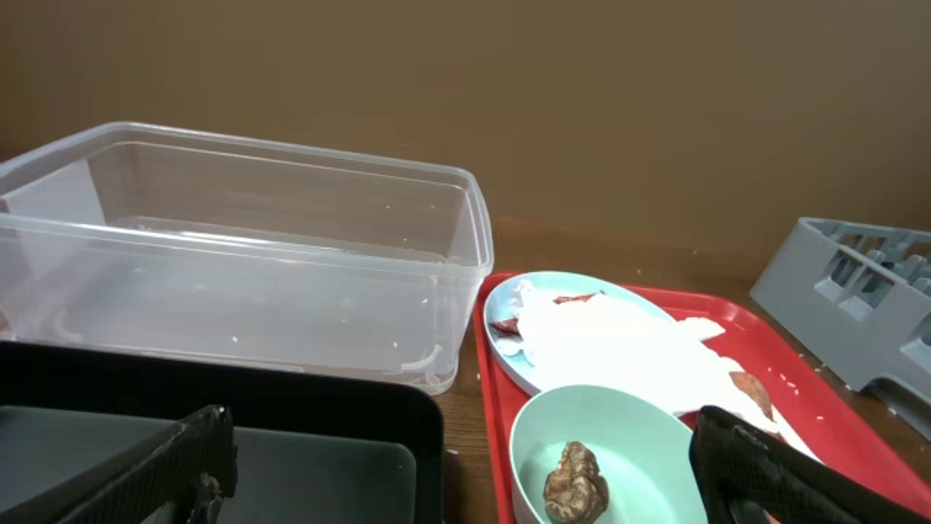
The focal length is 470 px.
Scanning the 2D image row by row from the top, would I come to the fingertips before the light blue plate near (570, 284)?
No

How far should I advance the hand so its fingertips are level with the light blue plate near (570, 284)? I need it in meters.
0.343

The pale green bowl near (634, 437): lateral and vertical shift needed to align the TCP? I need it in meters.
right by 0.106, then down by 0.156

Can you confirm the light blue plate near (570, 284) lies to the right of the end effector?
Yes

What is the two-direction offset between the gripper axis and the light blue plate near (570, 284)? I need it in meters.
right by 0.104, then down by 0.154

